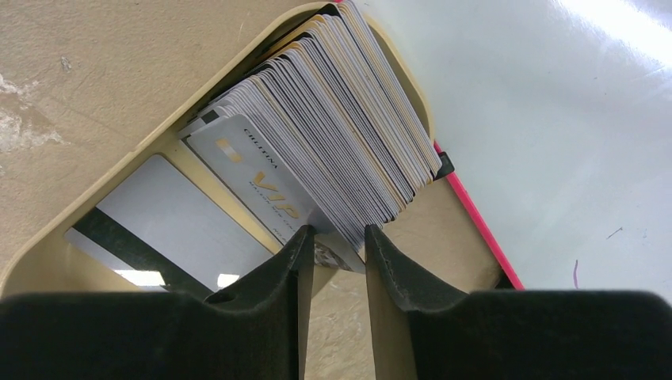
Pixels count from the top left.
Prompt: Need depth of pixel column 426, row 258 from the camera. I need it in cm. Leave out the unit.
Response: 25

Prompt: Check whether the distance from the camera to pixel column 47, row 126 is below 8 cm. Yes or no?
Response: No.

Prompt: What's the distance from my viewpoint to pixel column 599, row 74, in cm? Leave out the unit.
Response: 17

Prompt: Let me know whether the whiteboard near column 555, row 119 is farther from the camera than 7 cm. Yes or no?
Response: Yes.

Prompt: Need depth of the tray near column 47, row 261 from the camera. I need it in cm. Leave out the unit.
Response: 14

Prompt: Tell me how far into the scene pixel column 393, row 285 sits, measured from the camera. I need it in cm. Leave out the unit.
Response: 8

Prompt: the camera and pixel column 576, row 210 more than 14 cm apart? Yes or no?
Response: Yes.

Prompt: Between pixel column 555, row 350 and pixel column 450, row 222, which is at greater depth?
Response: pixel column 450, row 222

